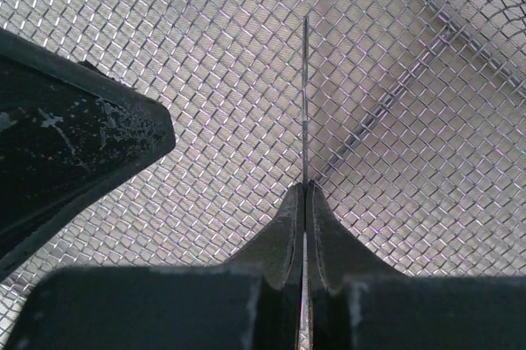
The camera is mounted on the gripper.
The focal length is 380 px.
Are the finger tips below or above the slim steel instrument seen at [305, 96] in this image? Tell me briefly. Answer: In the image, the finger tips are below the slim steel instrument seen at [305, 96].
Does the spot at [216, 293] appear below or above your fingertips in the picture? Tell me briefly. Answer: In the picture, the spot at [216, 293] is below the fingertips.
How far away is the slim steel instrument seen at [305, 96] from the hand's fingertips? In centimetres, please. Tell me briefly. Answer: The separation between the fingertips and the slim steel instrument seen at [305, 96] measures 3.7 cm.
